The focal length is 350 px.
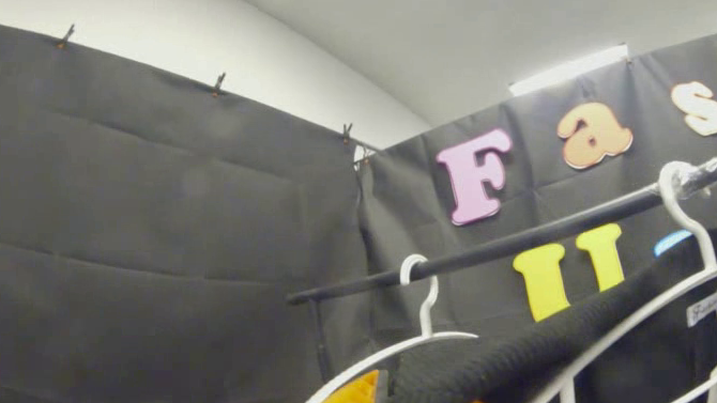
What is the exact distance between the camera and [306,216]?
1.162 m

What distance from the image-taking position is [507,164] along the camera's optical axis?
42.82 inches

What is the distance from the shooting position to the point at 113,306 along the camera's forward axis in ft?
1.910

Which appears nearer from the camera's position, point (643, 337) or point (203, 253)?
point (643, 337)

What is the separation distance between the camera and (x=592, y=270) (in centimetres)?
76.9

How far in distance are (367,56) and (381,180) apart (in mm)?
1537

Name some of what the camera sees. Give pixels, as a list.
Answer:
- black garment (566, 335)

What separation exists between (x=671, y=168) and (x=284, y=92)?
5.693 ft

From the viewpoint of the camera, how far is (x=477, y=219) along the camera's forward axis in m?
1.067

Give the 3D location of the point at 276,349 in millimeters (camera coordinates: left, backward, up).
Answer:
(230, -836, -453)

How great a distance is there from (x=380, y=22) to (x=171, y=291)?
2232mm

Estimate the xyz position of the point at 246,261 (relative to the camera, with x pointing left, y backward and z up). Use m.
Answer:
(0.317, -0.916, -0.191)

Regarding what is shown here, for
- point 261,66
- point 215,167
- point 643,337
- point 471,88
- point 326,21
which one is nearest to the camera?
point 643,337

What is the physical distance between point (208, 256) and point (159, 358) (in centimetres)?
33.6

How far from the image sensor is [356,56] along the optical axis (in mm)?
2411

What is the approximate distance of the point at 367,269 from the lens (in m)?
1.223

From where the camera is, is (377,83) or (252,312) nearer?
(252,312)

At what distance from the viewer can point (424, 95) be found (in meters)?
2.834
